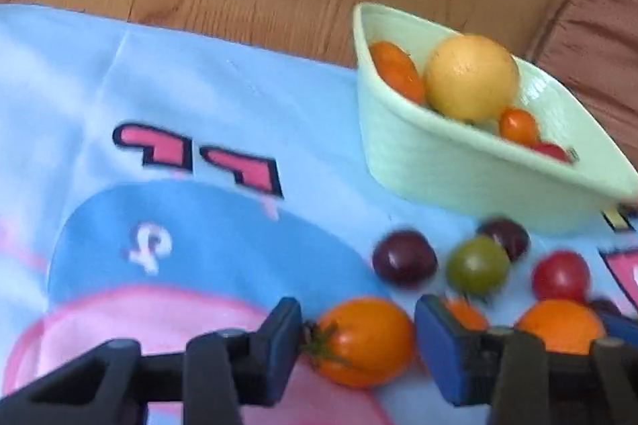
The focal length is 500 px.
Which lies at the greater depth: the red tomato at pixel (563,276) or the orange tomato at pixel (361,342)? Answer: the red tomato
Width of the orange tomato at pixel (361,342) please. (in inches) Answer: 1.3 inches
